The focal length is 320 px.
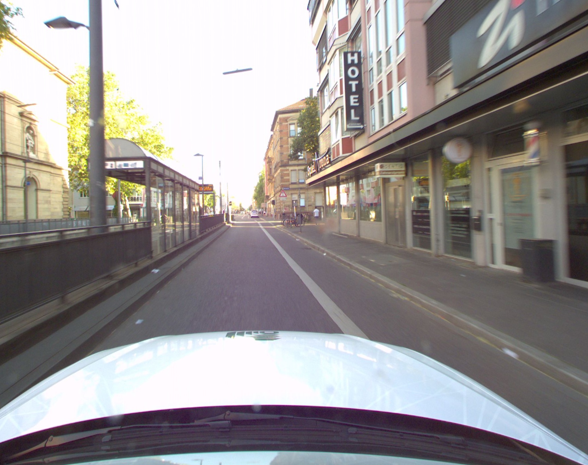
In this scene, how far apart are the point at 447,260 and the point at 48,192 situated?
107 feet

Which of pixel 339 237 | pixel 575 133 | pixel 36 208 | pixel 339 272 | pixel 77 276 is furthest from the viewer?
pixel 36 208

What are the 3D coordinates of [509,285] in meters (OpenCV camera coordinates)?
(3.76, 0.89, 6.48)

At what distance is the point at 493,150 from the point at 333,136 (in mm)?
11302

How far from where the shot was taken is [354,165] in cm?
1330

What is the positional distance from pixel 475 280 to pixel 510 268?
1.02m

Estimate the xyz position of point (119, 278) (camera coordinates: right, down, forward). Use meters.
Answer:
(-3.14, 0.82, 5.50)

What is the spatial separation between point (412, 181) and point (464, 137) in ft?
9.82

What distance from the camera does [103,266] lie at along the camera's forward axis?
16.9ft

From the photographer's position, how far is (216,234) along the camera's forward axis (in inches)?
808

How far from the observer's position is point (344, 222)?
1870cm

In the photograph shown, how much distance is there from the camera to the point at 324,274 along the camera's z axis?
326 inches

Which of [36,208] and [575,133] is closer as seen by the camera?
[575,133]

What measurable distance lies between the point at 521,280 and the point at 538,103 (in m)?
3.03

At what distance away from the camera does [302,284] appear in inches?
279

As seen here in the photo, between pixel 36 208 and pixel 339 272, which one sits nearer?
pixel 339 272

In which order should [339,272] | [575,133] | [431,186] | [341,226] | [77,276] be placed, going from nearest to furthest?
[77,276]
[575,133]
[339,272]
[431,186]
[341,226]

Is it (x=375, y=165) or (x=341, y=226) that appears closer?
(x=375, y=165)

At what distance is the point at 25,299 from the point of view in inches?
126

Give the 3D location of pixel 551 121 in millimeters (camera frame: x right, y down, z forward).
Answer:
(4390, -1922, 6198)

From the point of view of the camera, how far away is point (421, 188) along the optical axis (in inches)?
428

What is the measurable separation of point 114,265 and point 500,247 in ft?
25.8

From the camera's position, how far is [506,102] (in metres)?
5.76
